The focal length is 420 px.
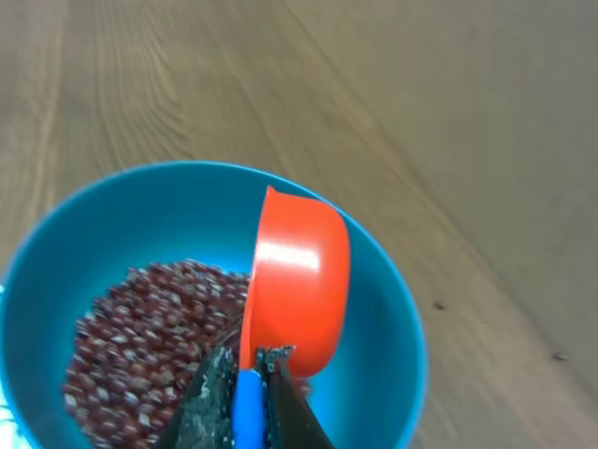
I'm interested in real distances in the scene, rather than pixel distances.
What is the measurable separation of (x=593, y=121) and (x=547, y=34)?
84 mm

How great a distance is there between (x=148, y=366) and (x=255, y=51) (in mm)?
533

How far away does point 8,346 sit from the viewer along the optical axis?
133 millimetres

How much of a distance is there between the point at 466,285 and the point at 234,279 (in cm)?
22.6

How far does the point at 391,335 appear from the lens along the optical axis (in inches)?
7.63

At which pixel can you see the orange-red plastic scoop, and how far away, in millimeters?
[297, 284], 123 millimeters

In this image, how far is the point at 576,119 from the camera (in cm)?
34.0

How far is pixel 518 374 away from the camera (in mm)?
326

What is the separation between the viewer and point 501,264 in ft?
1.312

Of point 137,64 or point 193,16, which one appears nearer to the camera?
point 137,64

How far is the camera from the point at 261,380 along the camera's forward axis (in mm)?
80

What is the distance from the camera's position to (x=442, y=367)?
308 millimetres

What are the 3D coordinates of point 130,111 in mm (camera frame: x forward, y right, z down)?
(413, -171, -115)

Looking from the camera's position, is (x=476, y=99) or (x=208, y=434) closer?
(x=208, y=434)

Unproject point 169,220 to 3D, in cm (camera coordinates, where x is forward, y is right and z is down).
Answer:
(23.0, -7.2, -0.2)

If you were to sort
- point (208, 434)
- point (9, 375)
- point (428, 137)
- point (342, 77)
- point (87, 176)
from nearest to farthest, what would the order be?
point (208, 434) → point (9, 375) → point (87, 176) → point (428, 137) → point (342, 77)

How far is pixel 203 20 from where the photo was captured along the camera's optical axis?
25.30 inches

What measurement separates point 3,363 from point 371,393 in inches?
5.61
